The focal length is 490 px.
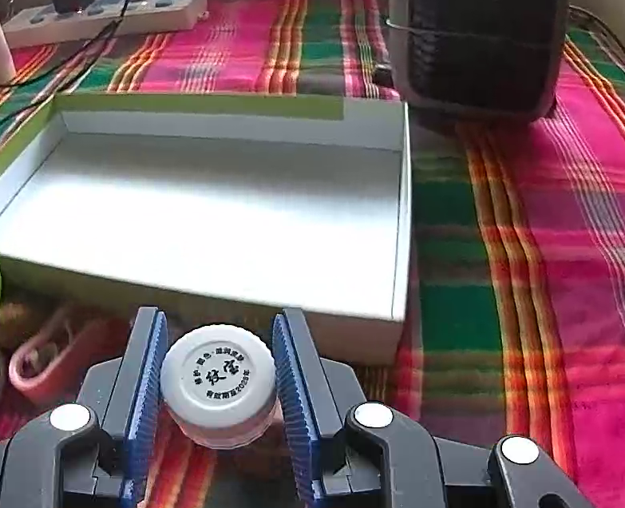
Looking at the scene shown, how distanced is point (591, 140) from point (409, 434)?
1.033ft

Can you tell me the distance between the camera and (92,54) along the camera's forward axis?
42.1cm

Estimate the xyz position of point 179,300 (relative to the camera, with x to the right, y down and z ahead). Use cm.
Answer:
(-5.2, 1.9, 18.9)

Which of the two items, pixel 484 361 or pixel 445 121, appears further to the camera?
pixel 445 121

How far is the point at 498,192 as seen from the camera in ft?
0.889

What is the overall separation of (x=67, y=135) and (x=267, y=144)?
151mm

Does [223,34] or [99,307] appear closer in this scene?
[99,307]

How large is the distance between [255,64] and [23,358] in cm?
29.8

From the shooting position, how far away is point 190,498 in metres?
0.163

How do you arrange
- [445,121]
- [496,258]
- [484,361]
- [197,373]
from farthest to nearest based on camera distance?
[445,121] → [496,258] → [484,361] → [197,373]

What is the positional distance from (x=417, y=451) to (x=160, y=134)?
0.289 m

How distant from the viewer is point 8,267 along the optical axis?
0.648 ft

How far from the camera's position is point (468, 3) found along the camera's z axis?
25.7cm

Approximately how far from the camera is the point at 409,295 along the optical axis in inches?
8.87

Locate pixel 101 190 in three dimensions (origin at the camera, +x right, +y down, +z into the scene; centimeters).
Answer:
(-12.7, -3.7, 27.6)

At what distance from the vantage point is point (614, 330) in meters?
0.206

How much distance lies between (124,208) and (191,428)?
19.1 centimetres

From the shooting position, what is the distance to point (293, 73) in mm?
368

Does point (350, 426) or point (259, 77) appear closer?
point (350, 426)

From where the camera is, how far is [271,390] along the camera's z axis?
0.110m

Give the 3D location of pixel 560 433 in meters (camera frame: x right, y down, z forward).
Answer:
(0.105, 0.075, 0.176)

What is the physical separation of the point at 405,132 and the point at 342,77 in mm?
123

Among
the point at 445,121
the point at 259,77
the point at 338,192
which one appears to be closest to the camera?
the point at 338,192
